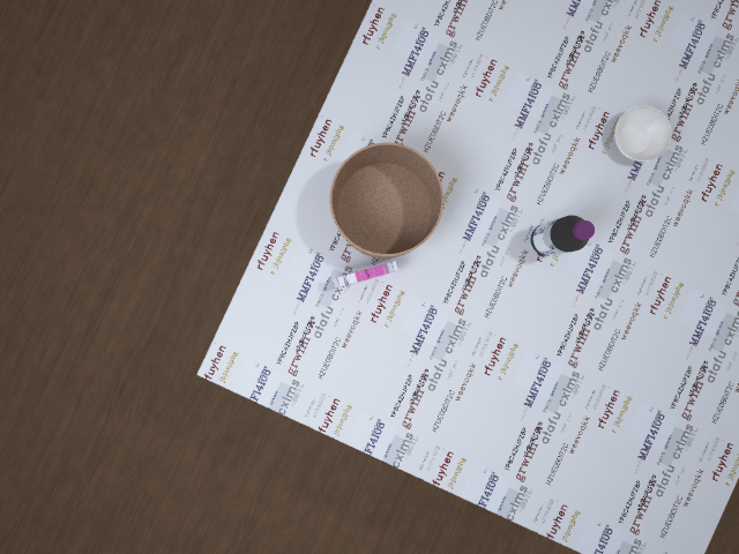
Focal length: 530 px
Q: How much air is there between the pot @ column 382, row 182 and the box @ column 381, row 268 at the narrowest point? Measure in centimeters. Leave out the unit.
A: 0.7
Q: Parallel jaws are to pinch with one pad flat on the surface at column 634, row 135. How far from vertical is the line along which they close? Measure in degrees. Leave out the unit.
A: 0
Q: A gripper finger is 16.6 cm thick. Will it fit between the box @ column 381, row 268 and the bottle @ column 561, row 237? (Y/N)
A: Y.
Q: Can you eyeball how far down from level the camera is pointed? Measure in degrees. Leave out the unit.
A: 89
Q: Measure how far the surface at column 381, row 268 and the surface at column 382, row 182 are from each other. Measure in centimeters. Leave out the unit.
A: 17.4
